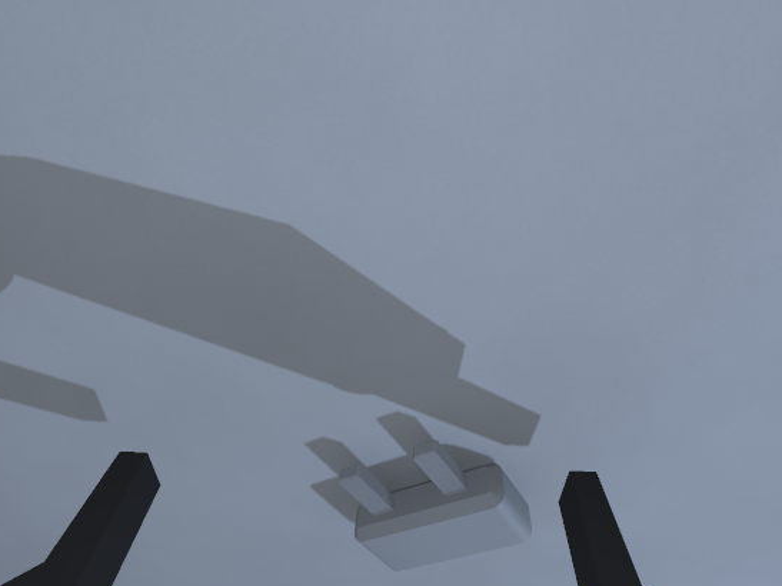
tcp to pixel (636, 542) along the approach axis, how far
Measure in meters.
0.014
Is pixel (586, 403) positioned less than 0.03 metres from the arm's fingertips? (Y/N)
N
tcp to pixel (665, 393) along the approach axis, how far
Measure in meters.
0.011
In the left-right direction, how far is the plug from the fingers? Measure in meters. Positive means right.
0.019
